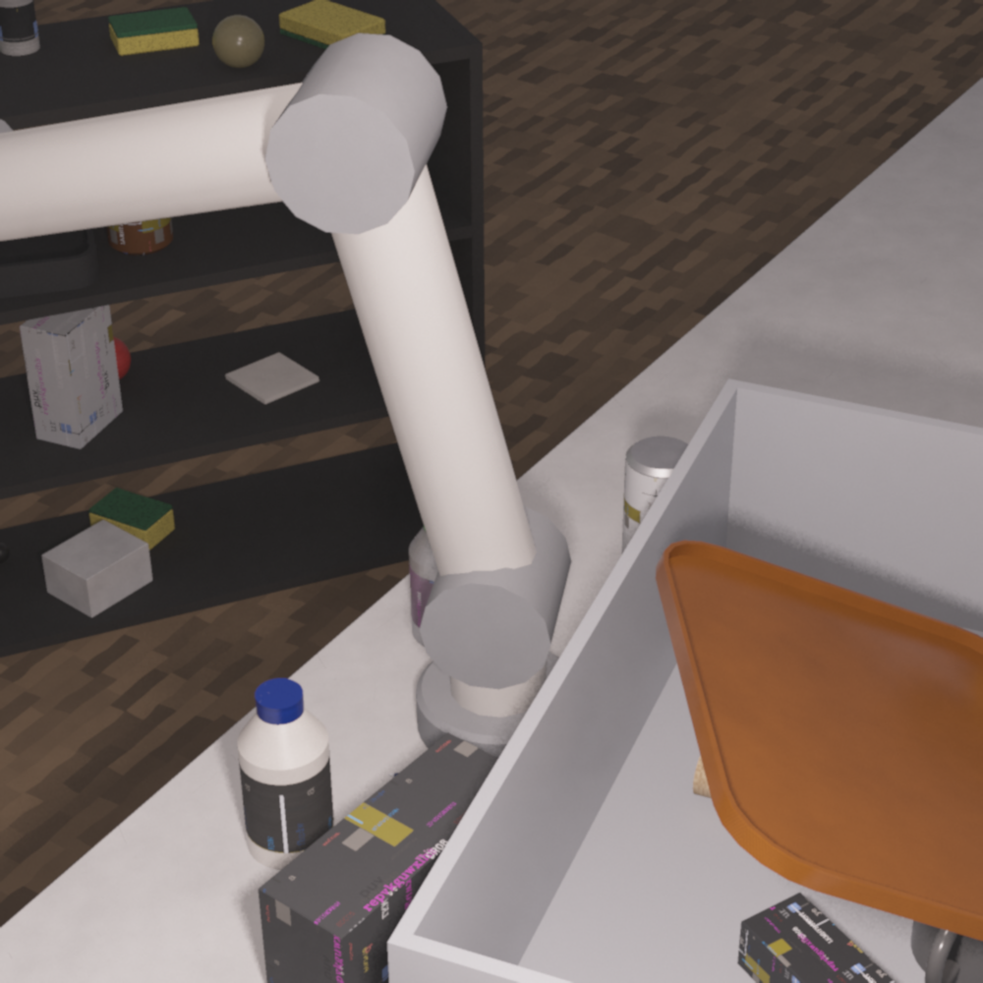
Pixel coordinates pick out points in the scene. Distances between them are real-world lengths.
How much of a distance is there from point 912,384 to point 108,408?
42.21 inches

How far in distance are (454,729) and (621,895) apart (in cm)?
16.6

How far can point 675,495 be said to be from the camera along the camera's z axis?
4.444 ft

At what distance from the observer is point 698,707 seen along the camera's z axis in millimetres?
1082

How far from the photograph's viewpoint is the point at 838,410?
144.3cm

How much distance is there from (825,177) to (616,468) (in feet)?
6.77

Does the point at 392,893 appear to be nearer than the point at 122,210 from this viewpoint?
Yes

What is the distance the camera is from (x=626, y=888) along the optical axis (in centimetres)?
127.7

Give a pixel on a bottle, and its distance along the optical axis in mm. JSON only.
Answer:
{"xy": [284, 775], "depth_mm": 1251}

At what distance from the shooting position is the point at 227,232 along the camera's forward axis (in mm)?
2400

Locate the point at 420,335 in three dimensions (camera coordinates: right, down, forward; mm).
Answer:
(-43, -94, 1214)

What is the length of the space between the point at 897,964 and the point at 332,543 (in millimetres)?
1513

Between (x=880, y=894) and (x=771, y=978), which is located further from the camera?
(x=771, y=978)

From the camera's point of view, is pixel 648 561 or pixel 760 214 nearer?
pixel 648 561

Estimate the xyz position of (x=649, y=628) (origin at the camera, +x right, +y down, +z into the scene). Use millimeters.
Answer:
(107, 93, 1362)

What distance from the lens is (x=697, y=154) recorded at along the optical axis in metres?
3.70

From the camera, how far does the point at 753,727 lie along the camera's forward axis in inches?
43.27

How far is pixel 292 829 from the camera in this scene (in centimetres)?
127.6
